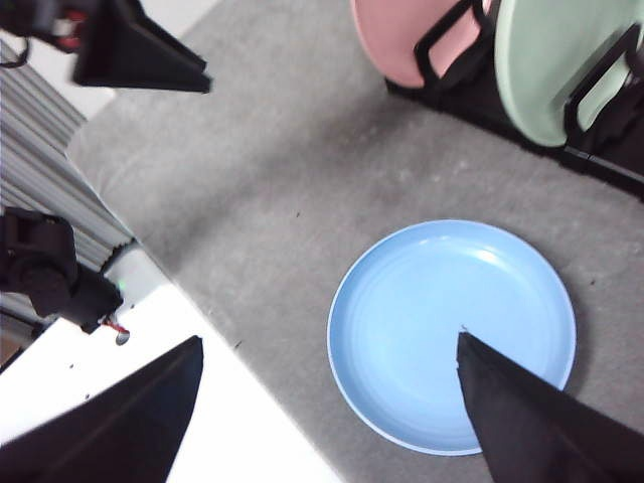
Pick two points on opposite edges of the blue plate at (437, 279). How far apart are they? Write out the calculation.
Real span ~ 19.9 cm
Opposite edges: (351, 406), (543, 259)
Span in pixels = sqrt((543 - 351)**2 + (406 - 259)**2) = 242 px
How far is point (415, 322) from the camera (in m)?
0.405
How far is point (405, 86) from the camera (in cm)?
50.7
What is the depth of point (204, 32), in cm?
80.1
